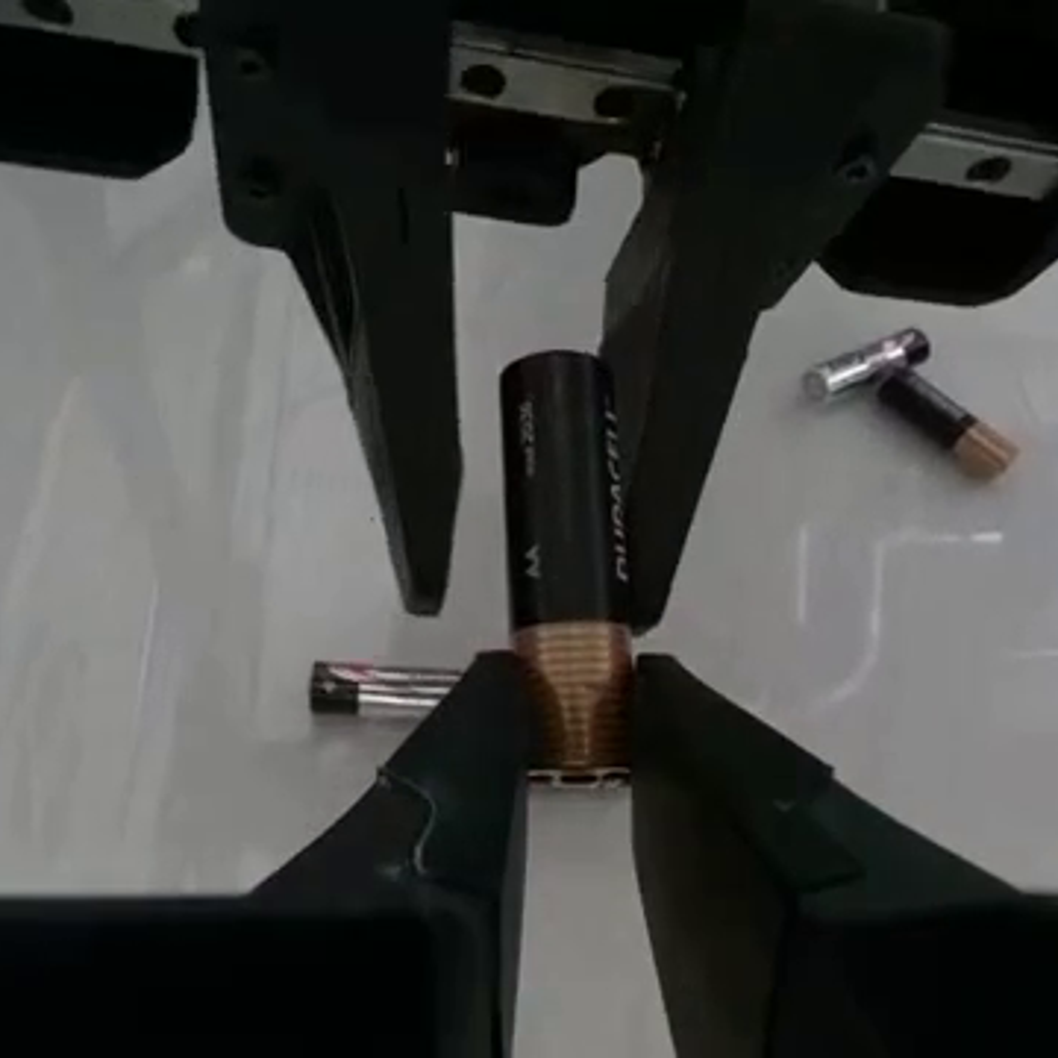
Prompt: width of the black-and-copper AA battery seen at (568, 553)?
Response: About 0.013 m across.

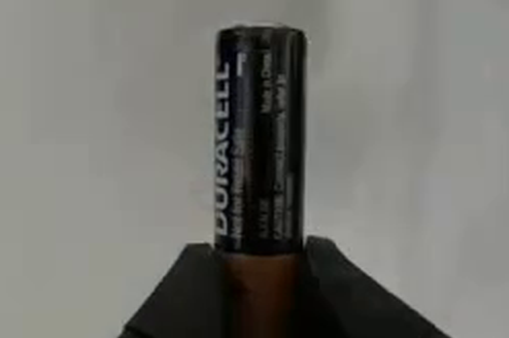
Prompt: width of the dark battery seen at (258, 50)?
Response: About 0.013 m across.

